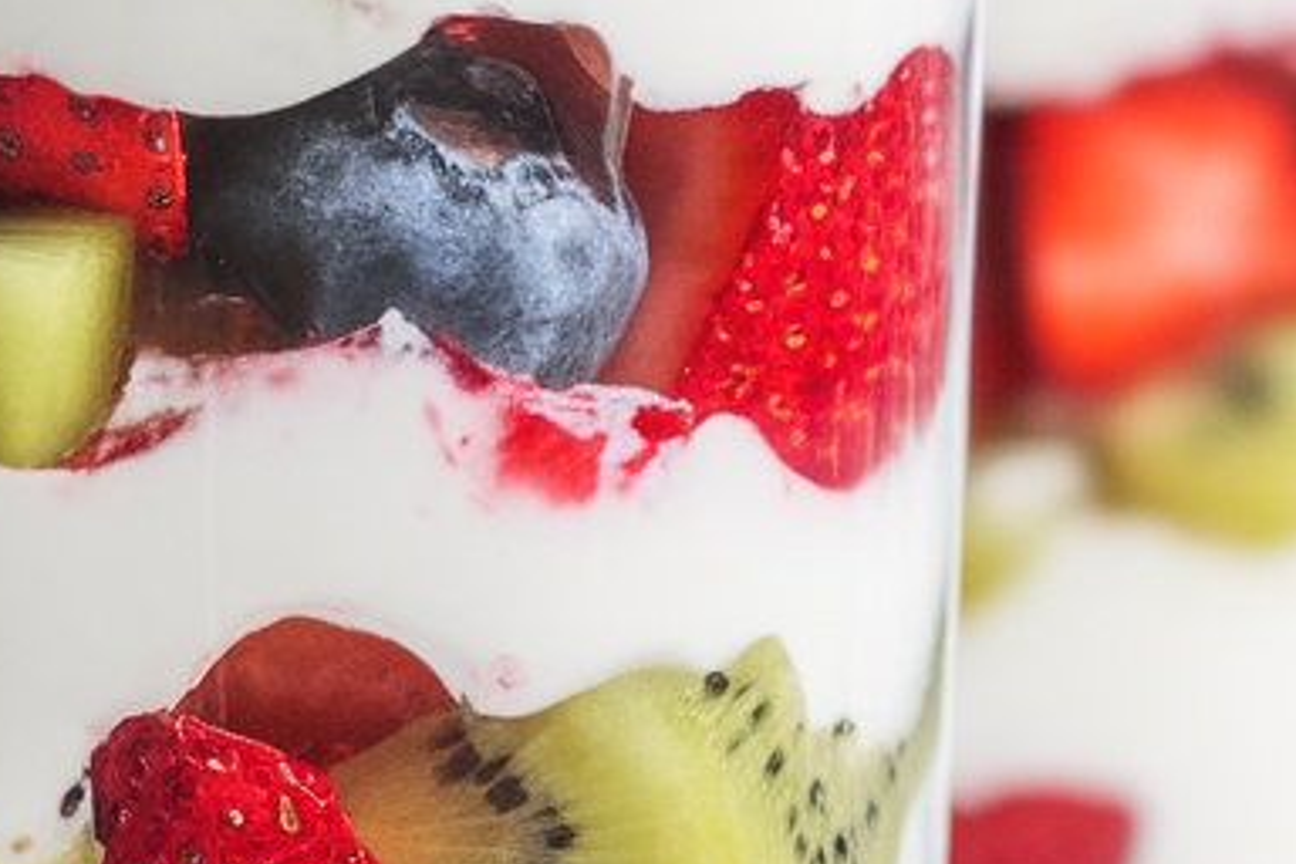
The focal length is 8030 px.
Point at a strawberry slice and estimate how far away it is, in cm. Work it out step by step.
Position in the image: (842, 281)
Opposite edges: (788, 464), (919, 52)
Size in the image = √((919 − 788)² + (464 − 52)²) = 432 px
Physical size ≈ 2.0 cm
Depth = focal length × physical size / size in the image = 8030 × 2.0 / 432 = 37.2 cm
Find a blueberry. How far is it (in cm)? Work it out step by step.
Position in the image: (426, 217)
Opposite edges: (190, 160), (649, 271)
Size in the image = √((649 − 190)² + (271 − 160)²) = 472 px
Physical size ≈ 2.0 cm
Depth = focal length × physical size / size in the image = 8030 × 2.0 / 472 = 34.0 cm
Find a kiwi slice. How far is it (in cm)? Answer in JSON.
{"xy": [656, 855], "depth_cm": 35.8}
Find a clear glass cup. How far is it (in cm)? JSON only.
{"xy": [143, 592], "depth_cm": 35.1}
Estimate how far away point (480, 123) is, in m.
0.349
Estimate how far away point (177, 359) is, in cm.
34.9
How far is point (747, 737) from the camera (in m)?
0.364
